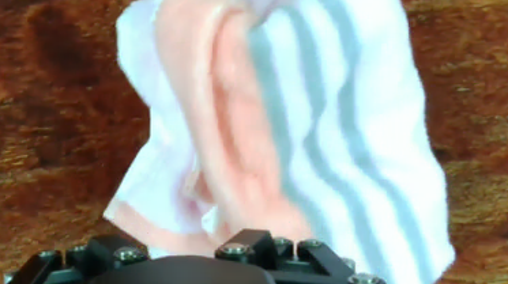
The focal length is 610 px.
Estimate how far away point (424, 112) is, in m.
0.366
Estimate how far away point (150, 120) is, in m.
0.368
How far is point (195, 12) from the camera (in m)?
0.288
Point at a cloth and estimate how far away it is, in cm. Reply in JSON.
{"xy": [268, 67], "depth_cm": 29.2}
